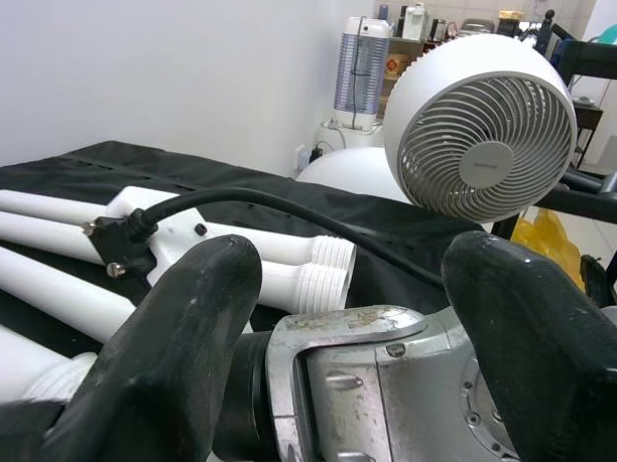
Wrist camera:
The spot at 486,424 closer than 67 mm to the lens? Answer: No.
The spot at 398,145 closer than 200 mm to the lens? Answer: No.
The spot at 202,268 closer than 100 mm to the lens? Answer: Yes.
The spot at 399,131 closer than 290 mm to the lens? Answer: No.
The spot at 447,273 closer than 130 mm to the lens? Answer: Yes.
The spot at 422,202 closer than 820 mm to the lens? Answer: Yes.
